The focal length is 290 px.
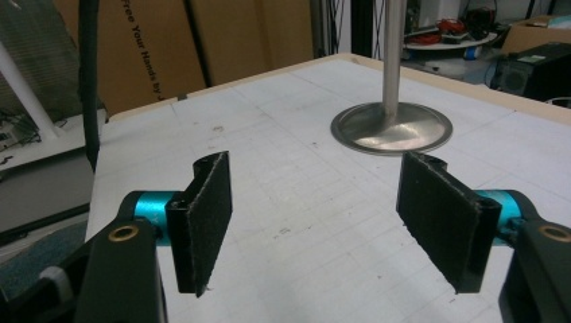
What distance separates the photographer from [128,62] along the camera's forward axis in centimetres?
158.6

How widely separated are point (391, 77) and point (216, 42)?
5.333 ft

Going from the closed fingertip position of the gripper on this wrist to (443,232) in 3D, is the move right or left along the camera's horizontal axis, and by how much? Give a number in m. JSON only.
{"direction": "right", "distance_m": 0.033}

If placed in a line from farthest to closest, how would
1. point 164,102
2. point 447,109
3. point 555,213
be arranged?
point 164,102 → point 447,109 → point 555,213

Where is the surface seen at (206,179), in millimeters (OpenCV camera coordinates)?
(-22, 5, 82)

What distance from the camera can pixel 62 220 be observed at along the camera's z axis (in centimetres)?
135.0

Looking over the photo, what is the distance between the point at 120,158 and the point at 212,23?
1.529 metres

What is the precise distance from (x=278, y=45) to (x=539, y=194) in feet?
6.222

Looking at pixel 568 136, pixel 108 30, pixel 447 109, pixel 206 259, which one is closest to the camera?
pixel 206 259

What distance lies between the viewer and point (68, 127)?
88.42 inches

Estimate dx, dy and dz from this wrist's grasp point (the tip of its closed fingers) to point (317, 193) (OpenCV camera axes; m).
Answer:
(0.022, 0.024, 0.172)

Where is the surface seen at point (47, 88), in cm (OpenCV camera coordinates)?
(-182.3, -56.1, 223.1)

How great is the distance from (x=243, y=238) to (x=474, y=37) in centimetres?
324.7

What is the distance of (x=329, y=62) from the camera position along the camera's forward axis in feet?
2.179

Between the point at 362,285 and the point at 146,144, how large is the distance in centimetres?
35.9

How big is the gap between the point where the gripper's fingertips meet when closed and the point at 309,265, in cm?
12.5

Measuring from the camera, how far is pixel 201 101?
0.551m

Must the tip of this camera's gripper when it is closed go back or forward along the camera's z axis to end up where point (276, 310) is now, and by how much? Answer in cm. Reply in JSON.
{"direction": "forward", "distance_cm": 7.8}

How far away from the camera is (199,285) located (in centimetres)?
7.4

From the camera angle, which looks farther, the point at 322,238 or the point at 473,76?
the point at 473,76

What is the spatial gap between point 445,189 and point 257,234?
0.191m

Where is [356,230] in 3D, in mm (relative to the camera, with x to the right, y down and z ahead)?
(58, 57, 238)

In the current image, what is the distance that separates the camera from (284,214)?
10.42 inches

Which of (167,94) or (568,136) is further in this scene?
(167,94)

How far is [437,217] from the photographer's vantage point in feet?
0.264

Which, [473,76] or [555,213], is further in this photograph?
[473,76]

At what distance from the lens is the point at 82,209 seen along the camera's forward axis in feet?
4.548
